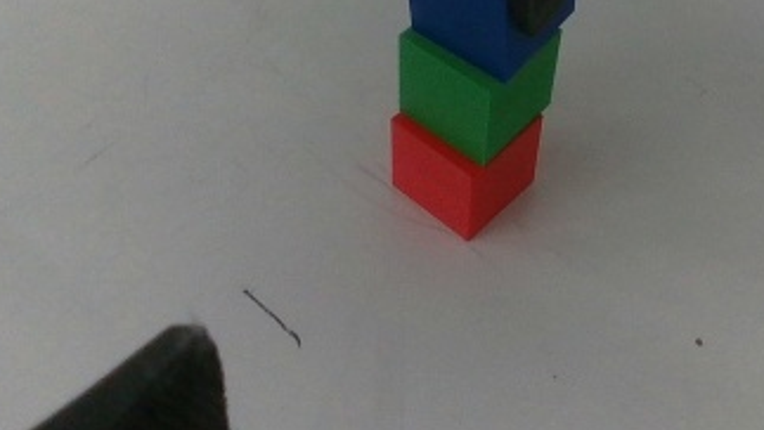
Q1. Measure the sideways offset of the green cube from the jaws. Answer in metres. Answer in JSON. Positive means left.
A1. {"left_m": 0.013}

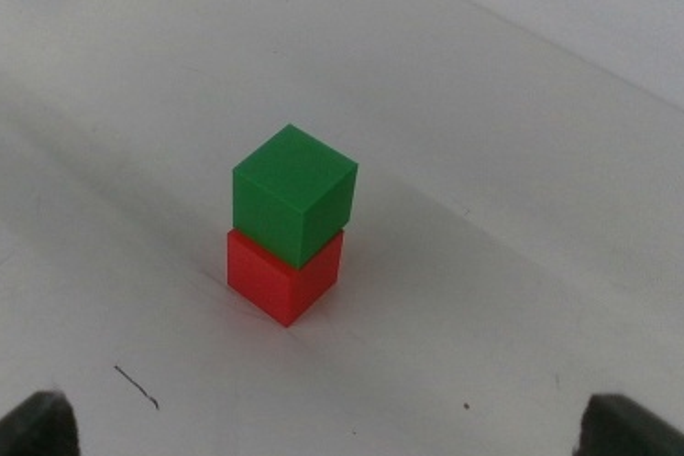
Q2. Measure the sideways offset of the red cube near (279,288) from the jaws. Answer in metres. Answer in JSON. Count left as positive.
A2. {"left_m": 0.010}

